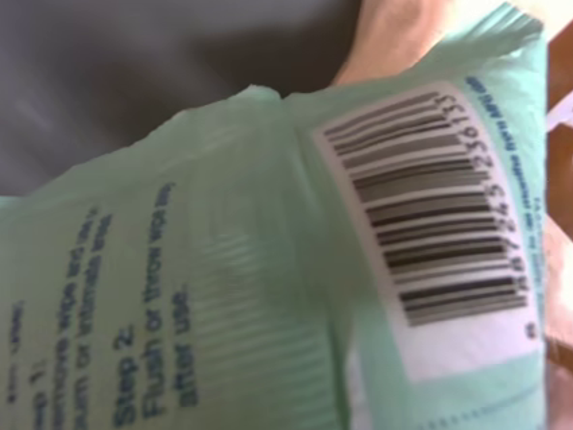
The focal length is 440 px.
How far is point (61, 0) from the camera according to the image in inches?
5.20

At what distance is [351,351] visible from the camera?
0.192 feet

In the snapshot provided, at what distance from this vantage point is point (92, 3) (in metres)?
0.13

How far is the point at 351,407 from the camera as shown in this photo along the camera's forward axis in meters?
0.06

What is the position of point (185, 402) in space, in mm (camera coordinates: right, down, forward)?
(-13, 24, 57)

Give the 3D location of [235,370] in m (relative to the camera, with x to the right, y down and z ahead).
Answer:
(-0.007, 0.020, 0.058)

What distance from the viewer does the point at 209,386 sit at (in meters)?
0.06

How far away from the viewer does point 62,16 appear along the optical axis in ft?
0.44

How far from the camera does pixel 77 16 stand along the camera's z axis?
133mm

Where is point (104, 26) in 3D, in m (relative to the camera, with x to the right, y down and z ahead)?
(-0.055, -0.057, 0.134)

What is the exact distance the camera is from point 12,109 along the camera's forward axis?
0.14 m

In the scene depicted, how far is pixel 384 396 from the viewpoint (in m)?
0.06
